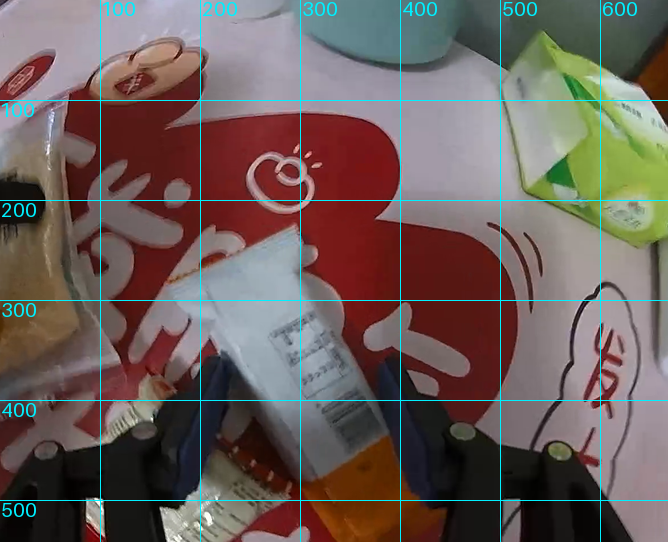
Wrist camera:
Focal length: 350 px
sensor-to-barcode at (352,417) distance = 109 mm.
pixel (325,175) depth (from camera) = 156 mm.
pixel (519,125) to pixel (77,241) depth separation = 53 mm.
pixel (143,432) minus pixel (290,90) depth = -101 mm.
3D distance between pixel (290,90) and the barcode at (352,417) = 162 mm.
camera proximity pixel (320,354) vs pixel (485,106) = Pixel (320,354).
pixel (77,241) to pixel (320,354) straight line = 119 mm.
